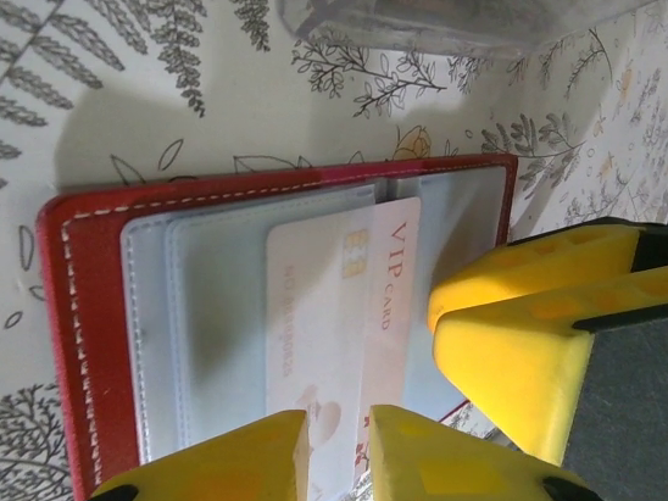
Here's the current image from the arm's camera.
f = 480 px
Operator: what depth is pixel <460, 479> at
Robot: Approx. 71 millimetres.
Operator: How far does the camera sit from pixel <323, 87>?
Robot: Approx. 108 millimetres.
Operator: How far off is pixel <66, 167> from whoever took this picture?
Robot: Approx. 74 millimetres.
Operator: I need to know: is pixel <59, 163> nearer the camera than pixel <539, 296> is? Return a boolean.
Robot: True
